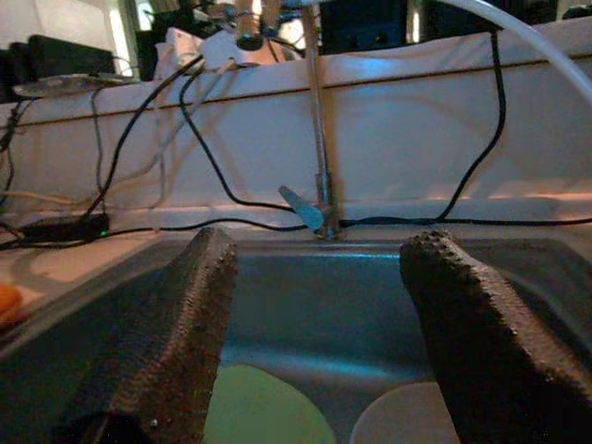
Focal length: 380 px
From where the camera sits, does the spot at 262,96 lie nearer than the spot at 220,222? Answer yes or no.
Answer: yes
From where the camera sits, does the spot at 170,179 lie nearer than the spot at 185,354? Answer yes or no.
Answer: no
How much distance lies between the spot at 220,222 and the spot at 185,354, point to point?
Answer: around 53.8 cm
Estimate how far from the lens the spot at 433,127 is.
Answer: around 46.8 cm
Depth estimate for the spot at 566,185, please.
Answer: around 46.1 cm
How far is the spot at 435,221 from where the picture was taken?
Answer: around 49.6 cm
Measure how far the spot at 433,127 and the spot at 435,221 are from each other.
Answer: around 12.3 cm
